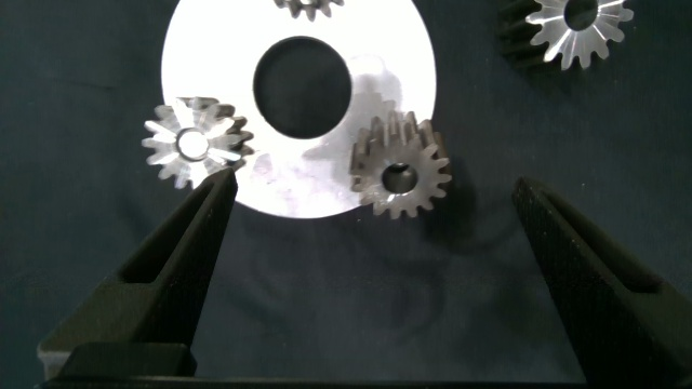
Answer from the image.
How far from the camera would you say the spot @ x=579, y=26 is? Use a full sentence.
The spot @ x=579, y=26 sits 15.9cm from the camera.
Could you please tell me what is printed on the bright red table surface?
The surface is dark, not red, and no printing is visible on it.
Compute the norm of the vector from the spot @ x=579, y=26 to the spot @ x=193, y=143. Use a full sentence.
In the real scene, the spot @ x=579, y=26 and the spot @ x=193, y=143 are separated by 18.2cm, point to point.
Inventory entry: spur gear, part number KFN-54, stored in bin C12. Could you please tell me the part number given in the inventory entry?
KFN-54
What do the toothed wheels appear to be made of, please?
Shiny metal
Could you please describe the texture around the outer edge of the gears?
Their outer edges are lined with evenly spaced teeth.
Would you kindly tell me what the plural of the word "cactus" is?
The plural of "cactus" is "cacti" or "cactuses".
